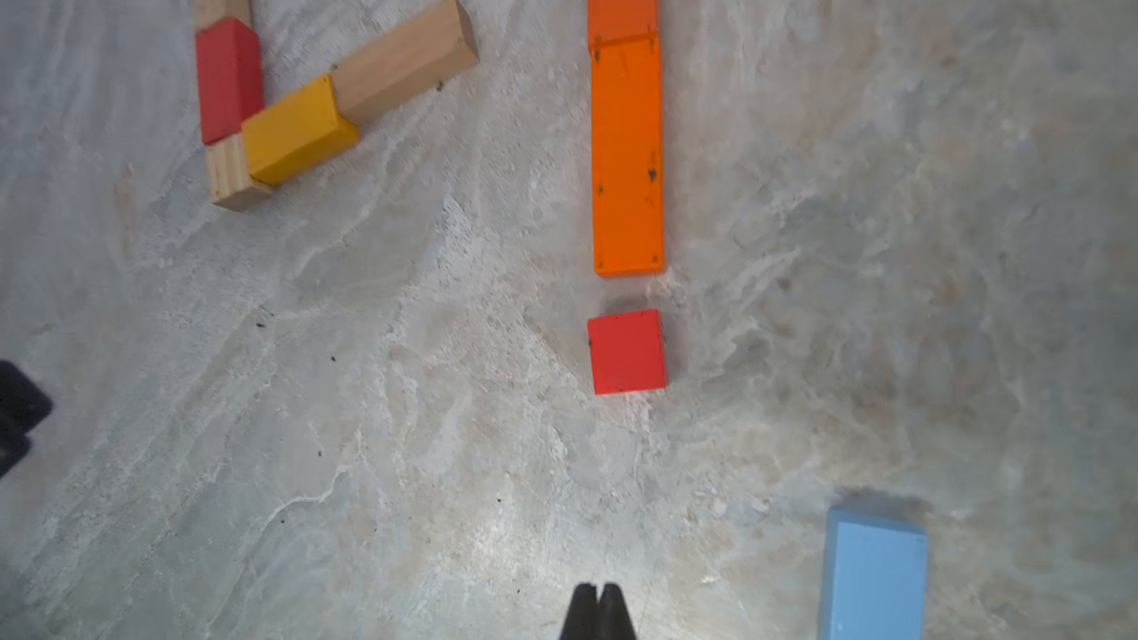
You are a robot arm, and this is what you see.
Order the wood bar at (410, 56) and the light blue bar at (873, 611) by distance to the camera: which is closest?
It looks like the light blue bar is nearer.

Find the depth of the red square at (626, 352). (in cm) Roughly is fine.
Depth: 19 centimetres.

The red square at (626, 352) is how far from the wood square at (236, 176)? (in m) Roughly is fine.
I get 0.23 metres.

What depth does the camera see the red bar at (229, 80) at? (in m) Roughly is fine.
Maybe 0.24 metres.

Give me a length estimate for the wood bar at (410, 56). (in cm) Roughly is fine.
I'd put the wood bar at (410, 56) at 8 centimetres.

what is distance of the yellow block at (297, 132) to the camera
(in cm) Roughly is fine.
I'd estimate 23 centimetres.

